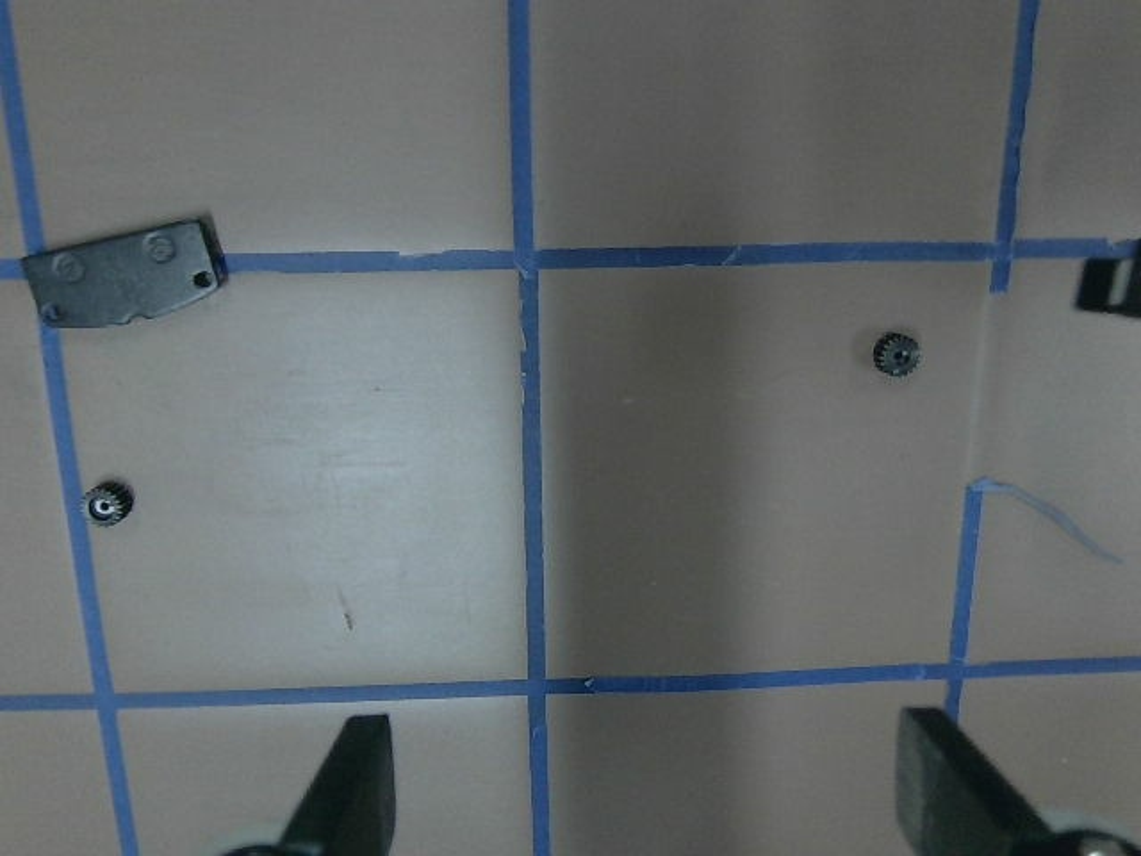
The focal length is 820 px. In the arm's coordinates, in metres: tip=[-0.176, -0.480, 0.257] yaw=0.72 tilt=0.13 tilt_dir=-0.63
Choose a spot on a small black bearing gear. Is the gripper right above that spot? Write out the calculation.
Small black bearing gear: at (897, 355)
Going straight down, the gripper lands at: (584, 419)
Offset right in the image: about 0.161 m
Offset up in the image: about 0.032 m
Image right, in the arm's axes = (cos(yaw), sin(yaw)) = (cos(0.72), sin(0.72)) = (0.752, 0.659)
Image up, in the arm's axes = (-sin(yaw), cos(yaw)) = (-0.659, 0.752)
Move = offset right * image right + offset up * image up = 0.161 * (0.752, 0.659) + 0.032 * (-0.659, 0.752) = (0.100, 0.130) m
New position = tip + move = (-0.176, -0.480) + (0.100, 0.130) = (-0.076, -0.350) m
Length of the move = sqrt(0.100^2 + 0.130^2) = 0.164 m
Lined up (within 0.02 m)? 0.164 >= 0.02, so no
